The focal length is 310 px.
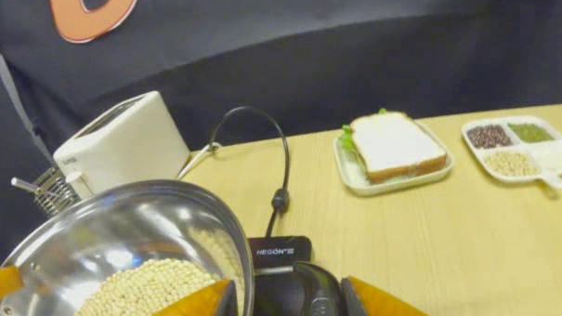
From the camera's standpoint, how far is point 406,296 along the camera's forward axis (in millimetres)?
219

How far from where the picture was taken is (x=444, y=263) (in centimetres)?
23.4

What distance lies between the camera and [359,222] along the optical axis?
1.044 feet

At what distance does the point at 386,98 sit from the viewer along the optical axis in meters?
0.586

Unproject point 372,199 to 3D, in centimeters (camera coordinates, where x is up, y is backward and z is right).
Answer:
(-5.6, -34.4, 11.0)

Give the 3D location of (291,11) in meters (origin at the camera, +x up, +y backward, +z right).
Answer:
(0.323, -0.519, 0.019)

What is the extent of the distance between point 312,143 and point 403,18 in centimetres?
33.8

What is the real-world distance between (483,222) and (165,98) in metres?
0.635

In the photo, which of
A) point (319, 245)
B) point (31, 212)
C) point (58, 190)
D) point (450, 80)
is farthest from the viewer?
point (31, 212)

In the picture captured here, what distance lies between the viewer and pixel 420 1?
1.523 ft

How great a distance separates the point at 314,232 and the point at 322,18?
448mm

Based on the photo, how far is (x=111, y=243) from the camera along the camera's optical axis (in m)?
0.266

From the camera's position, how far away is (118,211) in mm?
266

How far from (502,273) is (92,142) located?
494mm

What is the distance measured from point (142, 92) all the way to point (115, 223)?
44.8 cm

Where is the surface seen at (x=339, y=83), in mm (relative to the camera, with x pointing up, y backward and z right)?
(173, -582, 118)

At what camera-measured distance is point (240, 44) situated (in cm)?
56.1

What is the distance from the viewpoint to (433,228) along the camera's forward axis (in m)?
0.277

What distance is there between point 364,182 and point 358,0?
400mm

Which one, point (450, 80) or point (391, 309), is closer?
point (391, 309)

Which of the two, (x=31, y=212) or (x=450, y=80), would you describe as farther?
(x=31, y=212)

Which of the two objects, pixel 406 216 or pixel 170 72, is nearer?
pixel 406 216

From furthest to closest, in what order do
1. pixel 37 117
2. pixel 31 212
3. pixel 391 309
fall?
pixel 31 212
pixel 37 117
pixel 391 309
